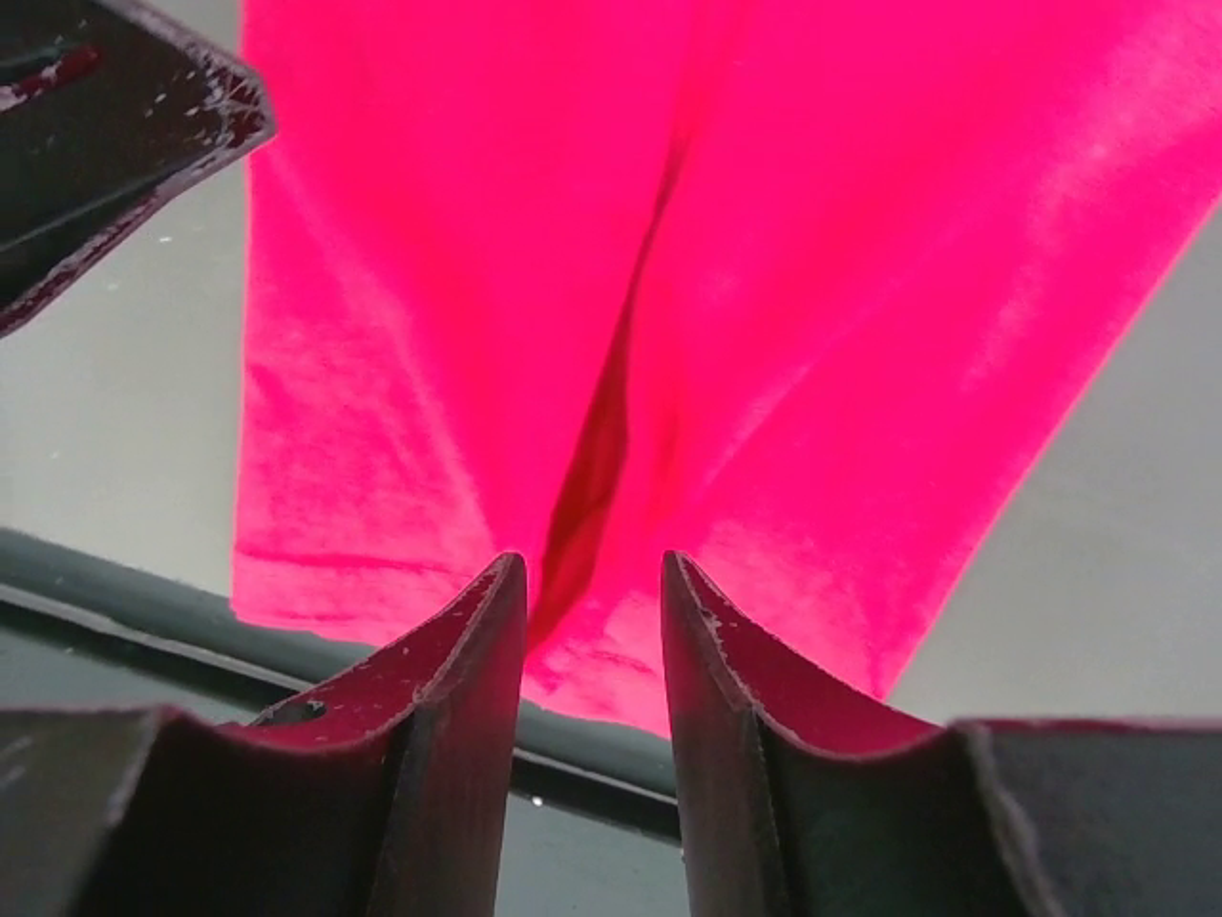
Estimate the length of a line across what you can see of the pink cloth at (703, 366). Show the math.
Physical size ≈ 22.1 cm
Endpoints: (247, 366), (1096, 366)
Size in the image = 1096 - 247 = 849 px
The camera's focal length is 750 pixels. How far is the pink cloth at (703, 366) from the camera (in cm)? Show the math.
Depth = focal length × physical size / size in the image = 750 × 22.1 / 849 = 19.5 cm
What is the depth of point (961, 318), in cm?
17.8
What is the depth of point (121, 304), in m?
0.212
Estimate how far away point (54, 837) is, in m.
0.030
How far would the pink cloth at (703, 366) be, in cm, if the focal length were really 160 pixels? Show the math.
Depth = focal length × physical size / size in the image = 160 × 22.1 / 849 = 4.2 cm
